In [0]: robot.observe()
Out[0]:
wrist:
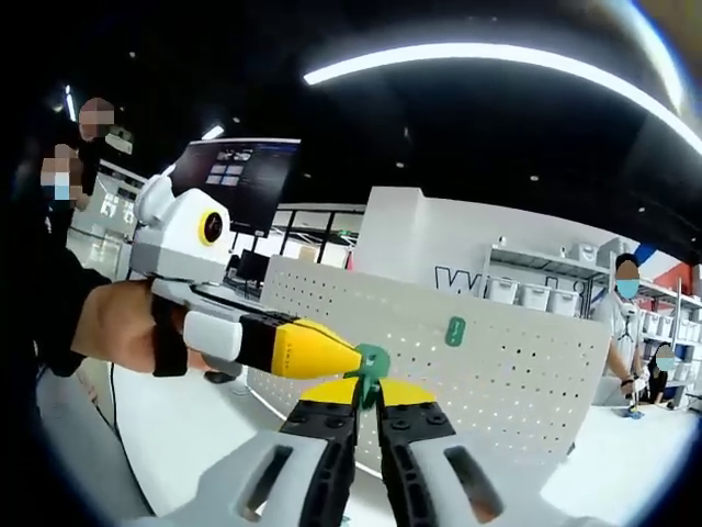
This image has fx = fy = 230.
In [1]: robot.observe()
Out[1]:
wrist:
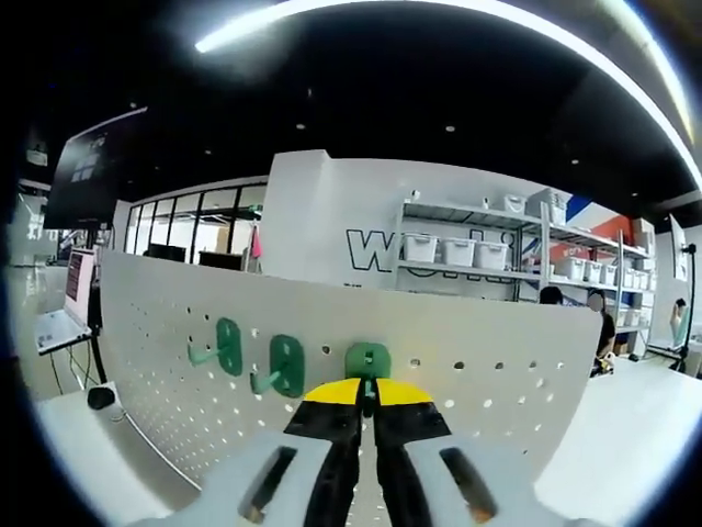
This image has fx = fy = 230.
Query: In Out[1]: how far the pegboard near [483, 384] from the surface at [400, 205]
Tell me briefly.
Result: About 2.01 meters.
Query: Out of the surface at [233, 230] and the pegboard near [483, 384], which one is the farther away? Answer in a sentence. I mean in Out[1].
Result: The surface at [233, 230] lies farther out.
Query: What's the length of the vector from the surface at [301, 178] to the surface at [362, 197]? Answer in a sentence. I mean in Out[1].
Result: That's roughly 0.80 meters.
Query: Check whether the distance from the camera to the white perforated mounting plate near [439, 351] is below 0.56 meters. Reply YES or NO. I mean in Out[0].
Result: YES
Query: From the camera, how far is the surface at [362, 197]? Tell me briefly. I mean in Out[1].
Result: Roughly 2.70 meters.
